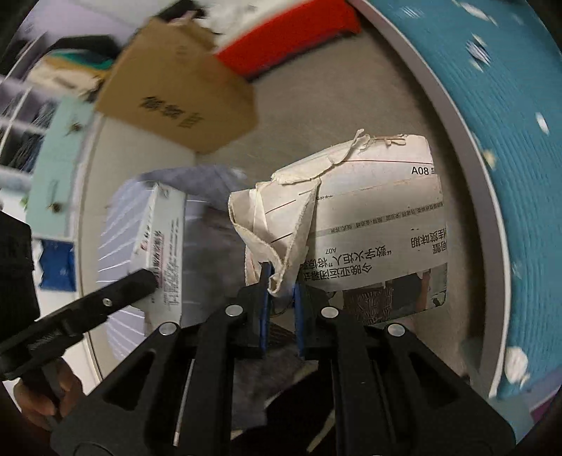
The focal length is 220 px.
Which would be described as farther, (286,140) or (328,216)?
(286,140)

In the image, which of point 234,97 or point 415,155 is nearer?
point 415,155

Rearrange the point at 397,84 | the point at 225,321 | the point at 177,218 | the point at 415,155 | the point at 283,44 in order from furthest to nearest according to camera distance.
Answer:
1. the point at 283,44
2. the point at 397,84
3. the point at 177,218
4. the point at 415,155
5. the point at 225,321

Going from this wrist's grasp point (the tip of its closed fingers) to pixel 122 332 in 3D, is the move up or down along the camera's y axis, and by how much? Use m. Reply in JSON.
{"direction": "down", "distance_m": 0.230}

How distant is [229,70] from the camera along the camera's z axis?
3.405 feet

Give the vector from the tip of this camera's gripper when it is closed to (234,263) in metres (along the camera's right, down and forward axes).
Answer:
(-0.067, 0.028, 0.161)

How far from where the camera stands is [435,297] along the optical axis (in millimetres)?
106

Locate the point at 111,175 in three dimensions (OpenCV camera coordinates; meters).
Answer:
(-0.829, -0.199, 0.794)

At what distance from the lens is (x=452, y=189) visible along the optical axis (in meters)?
0.630

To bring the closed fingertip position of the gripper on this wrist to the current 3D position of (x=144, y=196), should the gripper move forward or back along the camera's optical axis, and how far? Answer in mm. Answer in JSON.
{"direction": "forward", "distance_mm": 166}

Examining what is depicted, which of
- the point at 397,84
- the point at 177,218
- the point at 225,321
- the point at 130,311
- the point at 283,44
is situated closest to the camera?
the point at 225,321

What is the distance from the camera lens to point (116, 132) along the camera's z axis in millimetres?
830

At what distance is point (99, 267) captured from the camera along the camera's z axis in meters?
0.475

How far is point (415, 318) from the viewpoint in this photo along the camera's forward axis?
63.5 centimetres

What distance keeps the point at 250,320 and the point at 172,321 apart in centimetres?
10.0

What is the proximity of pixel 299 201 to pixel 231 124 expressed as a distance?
3.772 ft

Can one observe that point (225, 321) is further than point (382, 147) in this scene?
No

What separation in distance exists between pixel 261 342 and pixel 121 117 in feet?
4.113

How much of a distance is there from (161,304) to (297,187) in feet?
0.431

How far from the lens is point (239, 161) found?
1203 millimetres

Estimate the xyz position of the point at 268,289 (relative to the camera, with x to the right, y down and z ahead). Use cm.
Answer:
(-0.7, 3.5, 10.0)

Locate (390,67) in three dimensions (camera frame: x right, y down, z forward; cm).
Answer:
(54.4, -75.5, 79.5)

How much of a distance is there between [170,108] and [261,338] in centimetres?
114.9

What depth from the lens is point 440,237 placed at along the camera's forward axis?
103mm

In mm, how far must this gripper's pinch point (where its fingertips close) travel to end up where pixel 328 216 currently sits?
46

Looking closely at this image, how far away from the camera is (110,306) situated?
0.099 metres

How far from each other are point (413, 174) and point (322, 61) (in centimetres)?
126.8
